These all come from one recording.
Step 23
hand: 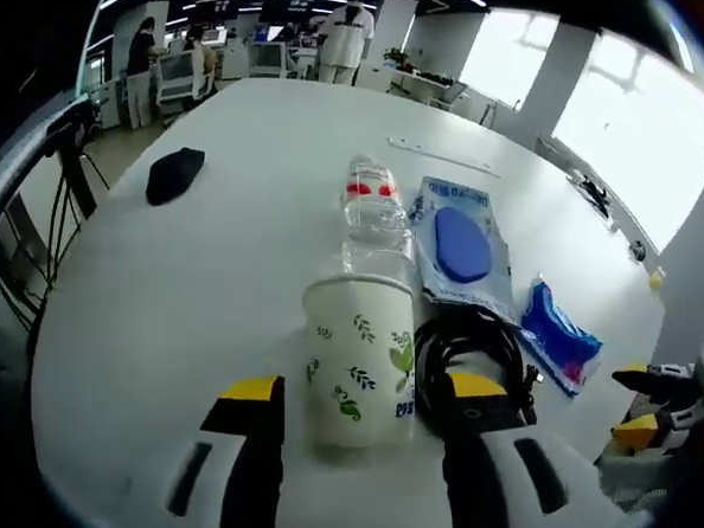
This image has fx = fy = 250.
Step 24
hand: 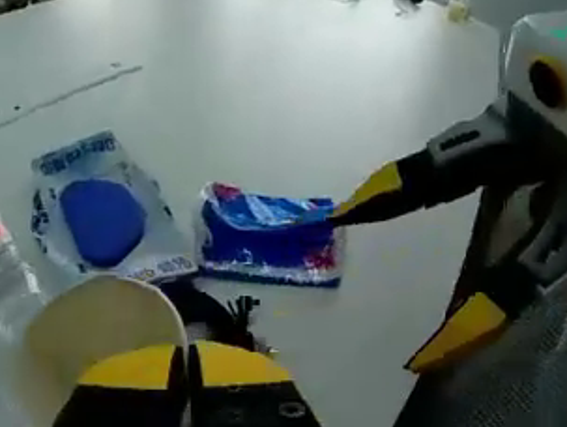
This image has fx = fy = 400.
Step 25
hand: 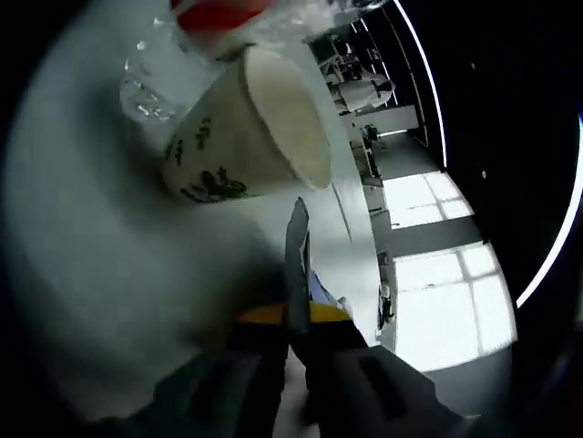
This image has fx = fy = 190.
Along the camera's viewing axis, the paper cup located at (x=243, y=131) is five centimetres out.
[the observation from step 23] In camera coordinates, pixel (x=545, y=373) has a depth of eighteen centimetres.
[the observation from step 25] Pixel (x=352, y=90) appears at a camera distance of two hundred five centimetres.
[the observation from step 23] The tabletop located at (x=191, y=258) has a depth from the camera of eighteen centimetres.
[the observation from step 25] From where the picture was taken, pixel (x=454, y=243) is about two hundred thirty centimetres away.
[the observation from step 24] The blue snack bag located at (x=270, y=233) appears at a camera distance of thirty-six centimetres.
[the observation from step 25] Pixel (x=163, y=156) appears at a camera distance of eight centimetres.
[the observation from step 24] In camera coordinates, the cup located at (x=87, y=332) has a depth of twelve centimetres.
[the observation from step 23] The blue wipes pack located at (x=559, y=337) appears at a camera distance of nineteen centimetres.
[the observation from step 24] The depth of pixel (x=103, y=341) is twelve centimetres.
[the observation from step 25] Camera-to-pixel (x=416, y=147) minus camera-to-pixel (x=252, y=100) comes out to four hundred eighty-nine centimetres.
